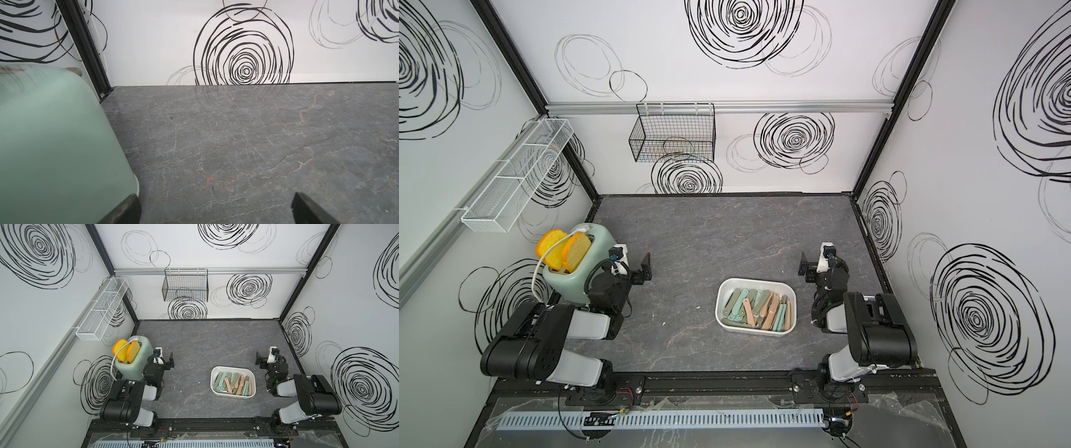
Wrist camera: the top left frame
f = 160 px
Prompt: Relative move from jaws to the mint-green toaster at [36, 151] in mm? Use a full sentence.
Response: The displacement from the fingertips to the mint-green toaster at [36, 151] in the end-effector frame is 114 mm to the left, 20 mm up and 18 mm forward.

